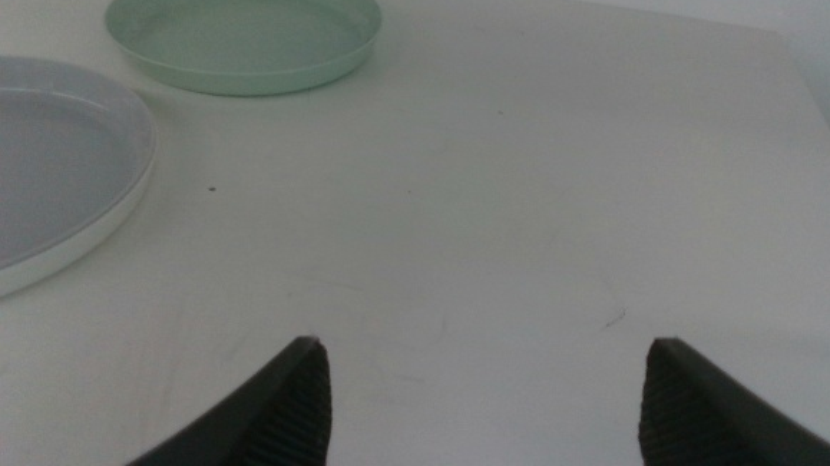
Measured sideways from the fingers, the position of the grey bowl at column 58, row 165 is 21.2 centimetres to the left.
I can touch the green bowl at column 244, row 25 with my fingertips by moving 16.5 centimetres to the left, 3.0 centimetres up and 39.4 centimetres forward.
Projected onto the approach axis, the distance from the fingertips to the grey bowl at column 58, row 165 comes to 21.9 centimetres.
